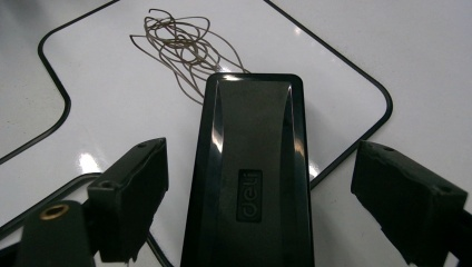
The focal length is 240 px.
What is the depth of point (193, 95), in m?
0.155
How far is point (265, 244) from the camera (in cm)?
9.0
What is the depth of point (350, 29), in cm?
17.7
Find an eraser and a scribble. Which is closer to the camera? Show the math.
Eraser: at (251, 179), depth ~ 10.1 cm
Scribble: at (184, 47), depth ~ 17.2 cm
Depths: 10.1 < 17.2
Answer: eraser
